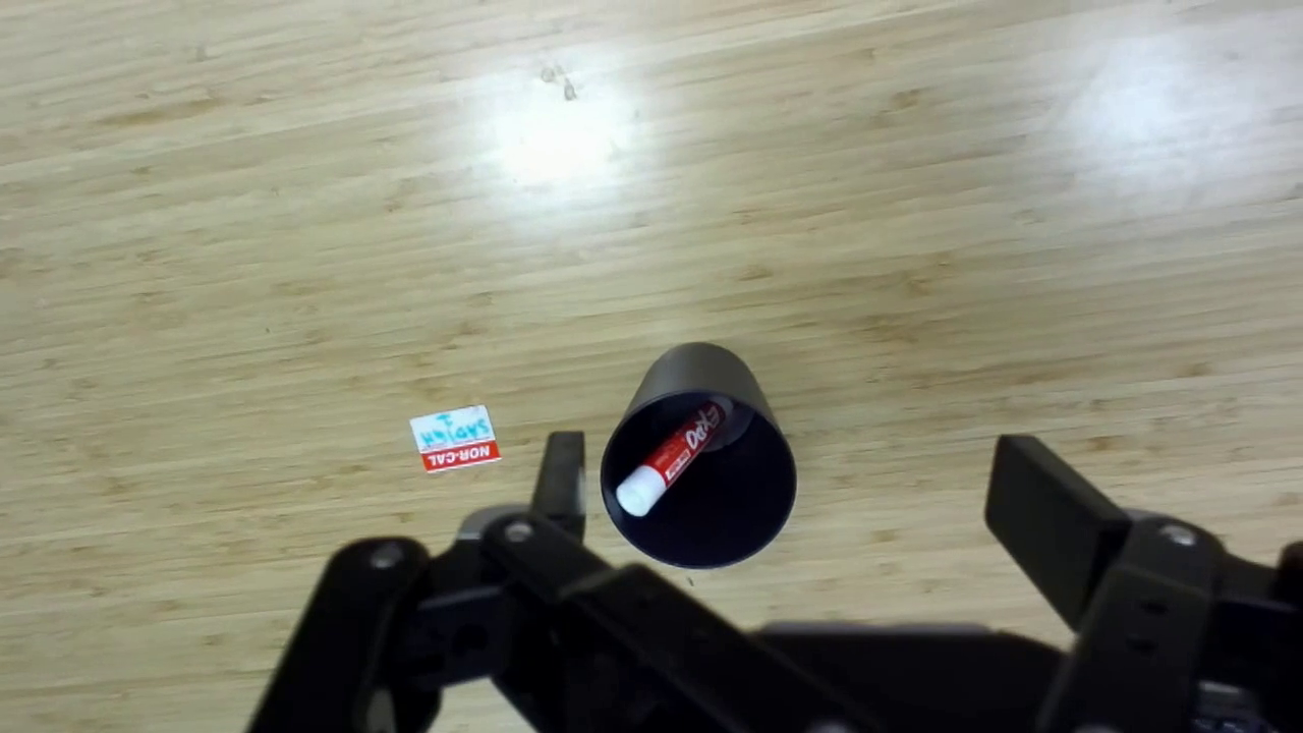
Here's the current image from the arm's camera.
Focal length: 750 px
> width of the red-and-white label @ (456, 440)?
Maybe 5.0 cm.
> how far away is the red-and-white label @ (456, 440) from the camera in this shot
47.0 cm.
